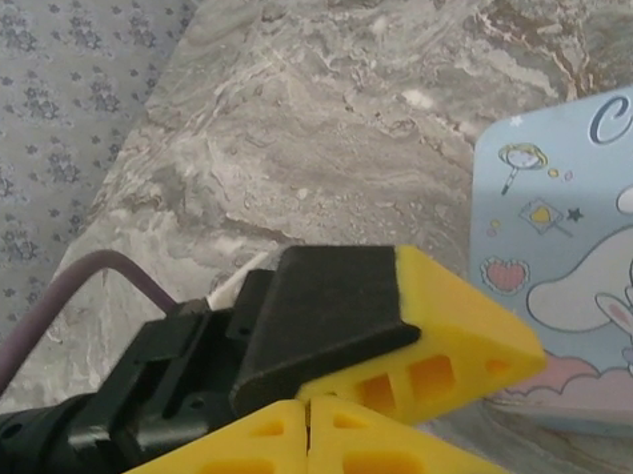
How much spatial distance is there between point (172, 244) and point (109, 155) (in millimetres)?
293

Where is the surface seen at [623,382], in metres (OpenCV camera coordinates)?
(0.097, 0.046, 0.167)

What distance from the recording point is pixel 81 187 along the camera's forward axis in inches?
27.03

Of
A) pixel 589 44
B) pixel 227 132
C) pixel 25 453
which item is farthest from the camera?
pixel 227 132

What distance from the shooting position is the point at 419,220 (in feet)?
1.10

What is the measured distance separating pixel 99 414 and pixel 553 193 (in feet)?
0.59

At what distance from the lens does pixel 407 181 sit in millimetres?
355

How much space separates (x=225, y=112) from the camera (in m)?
0.54

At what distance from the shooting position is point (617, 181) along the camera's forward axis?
19.5 centimetres

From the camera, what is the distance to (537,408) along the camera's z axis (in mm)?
180

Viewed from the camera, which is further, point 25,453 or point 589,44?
point 589,44

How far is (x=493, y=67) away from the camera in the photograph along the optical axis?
0.35 meters

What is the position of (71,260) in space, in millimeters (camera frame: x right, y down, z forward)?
(-286, 27, 597)

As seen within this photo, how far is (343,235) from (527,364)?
0.835ft

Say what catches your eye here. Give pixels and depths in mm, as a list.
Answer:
- tin [607, 269]: 185 mm

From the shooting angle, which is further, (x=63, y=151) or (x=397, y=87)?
(x=63, y=151)

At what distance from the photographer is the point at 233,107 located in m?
0.54

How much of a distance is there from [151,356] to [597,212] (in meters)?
0.17
